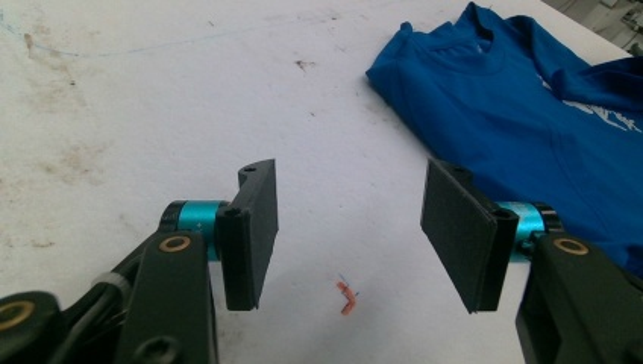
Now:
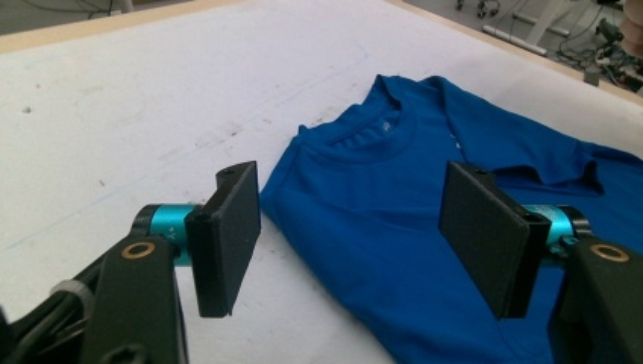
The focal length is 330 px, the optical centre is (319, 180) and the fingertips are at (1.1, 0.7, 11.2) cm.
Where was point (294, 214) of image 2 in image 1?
[417, 84]
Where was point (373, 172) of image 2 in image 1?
[471, 82]
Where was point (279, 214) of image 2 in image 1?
[401, 81]
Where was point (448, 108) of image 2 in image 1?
[536, 49]
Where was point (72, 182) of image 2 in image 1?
[182, 15]
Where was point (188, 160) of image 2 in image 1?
[293, 27]
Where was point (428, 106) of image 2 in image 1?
[514, 45]
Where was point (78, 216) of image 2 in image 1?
[191, 43]
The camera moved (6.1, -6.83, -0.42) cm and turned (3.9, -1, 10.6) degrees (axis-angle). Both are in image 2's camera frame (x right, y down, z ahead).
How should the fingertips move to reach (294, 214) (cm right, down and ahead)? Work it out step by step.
Same point in image 1: (417, 84)
Lens distortion: small
Without the rotation = (417, 84) rotated by (-3.9, 1, -10.6) degrees = (404, 91)
Disparity in y = 91 - 214 = -123 px
Pixels from centre = 91 - 180 = -89 px
Depth = (focal length * move down - pixels from centre * move ahead) / disparity = (330 * (-6.83) - (-89) * (-0.42)) / (-123) = (-2253.9 - 37.38) / (-123) = -2291.28 / (-123) = 18.6 cm
Right of the camera = (x - centre x) * depth / focal length = (294 - 319) * 18.6 / 330 = -1.4 cm
Down from the camera = (y - centre y) * depth / focal length = (214 - 180) * 18.6 / 330 = 1.9 cm
Offset = (right, down, depth) - fingertips = (-1.4, 1.9, 18.6) - (1.1, 0.7, 11.2) = (-2.5, 1.2, 7.4) cm
If I closed now, would that point be between the fingertips? no
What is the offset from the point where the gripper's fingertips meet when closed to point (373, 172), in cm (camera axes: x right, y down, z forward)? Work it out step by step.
Same point in image 1: (471, 82)
Lens distortion: small
Without the rotation = (471, 82) rotated by (-3.9, 1, -10.6) degrees = (456, 79)
Disparity in y = 79 - 172 = -93 px
Pixels from centre = 79 - 180 = -101 px
Depth = (focal length * move down - pixels from centre * move ahead) / disparity = (330 * (-6.83) - (-101) * (-0.42)) / (-93) = (-2253.9 - 42.42) / (-93) = -2296.32 / (-93) = 24.7 cm
Right of the camera = (x - centre x) * depth / focal length = (373 - 319) * 24.7 / 330 = 4.0 cm
Down from the camera = (y - centre y) * depth / focal length = (172 - 180) * 24.7 / 330 = -0.6 cm
Offset = (right, down, depth) - fingertips = (4.0, -0.6, 24.7) - (1.1, 0.7, 11.2) = (2.9, -1.3, 13.5) cm
If I closed now, would that point be between the fingertips? no
